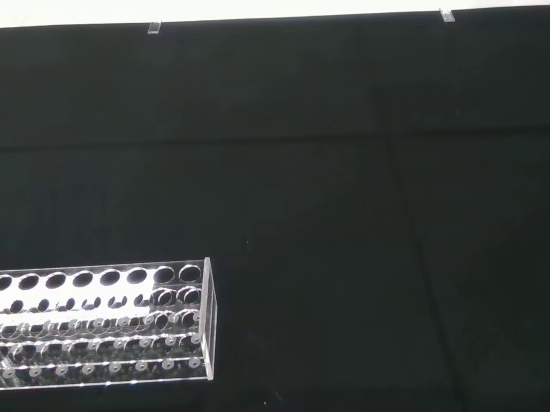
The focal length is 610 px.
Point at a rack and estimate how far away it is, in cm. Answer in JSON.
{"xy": [94, 322], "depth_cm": 55.1}
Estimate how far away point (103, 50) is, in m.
0.99
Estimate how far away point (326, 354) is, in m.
0.57
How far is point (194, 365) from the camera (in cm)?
54.8
